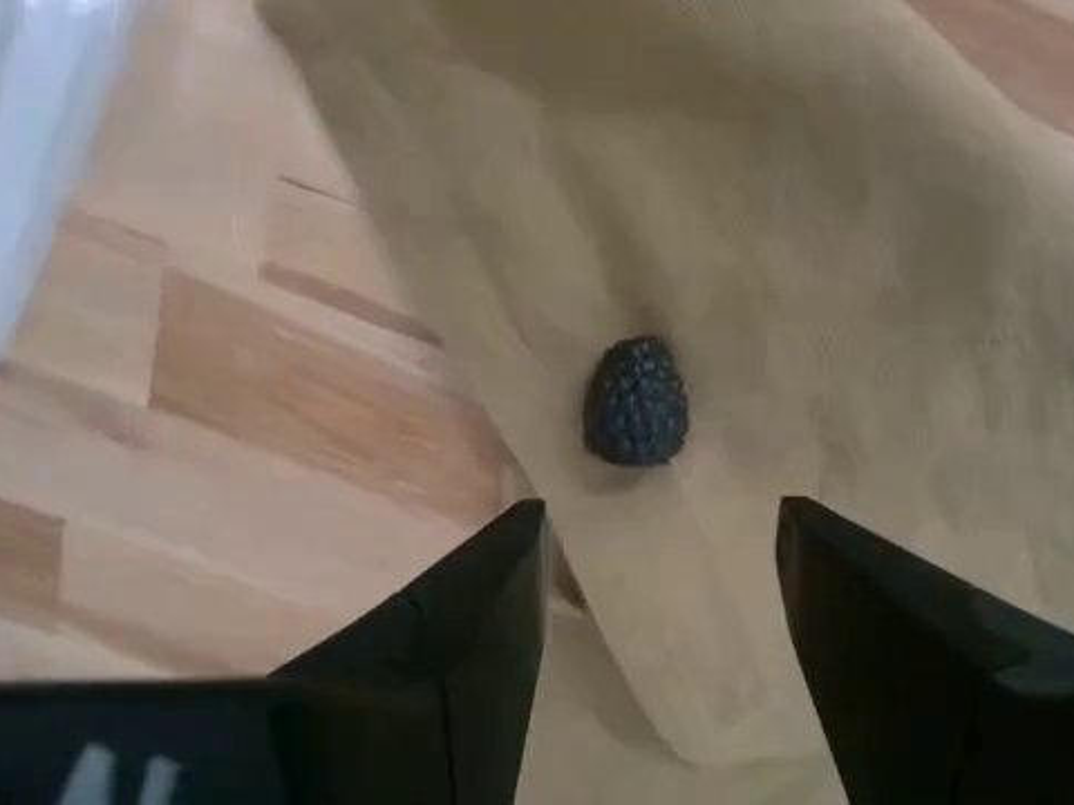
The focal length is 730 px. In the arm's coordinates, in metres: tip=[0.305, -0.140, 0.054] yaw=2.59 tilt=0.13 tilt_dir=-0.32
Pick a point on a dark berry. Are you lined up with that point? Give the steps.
Dark berry: at (636, 403)
Going straight down, the gripper lands at: (682, 409)
Error right in the image: about -0.009 m
Error up in the image: about 0.001 m
Image right, in the arm's axes = (cos(yaw), sin(yaw)) = (cos(2.59), sin(2.59)) = (-0.852, 0.524)
Image up, in the arm's axes = (-sin(yaw), cos(yaw)) = (-0.524, -0.852)
Move = error right * image right + error up * image up = -0.009 * (-0.852, 0.524) + 0.001 * (-0.524, -0.852) = (0.007, -0.006) m
Target = tip + move = (0.305, -0.140) + (0.007, -0.006) = (0.312, -0.146) m
Length of the move = sqrt(0.007^2 + (-0.006)^2) = 0.009 m
Lined up (within 0.02 m)? 0.009 < 0.02, so yes
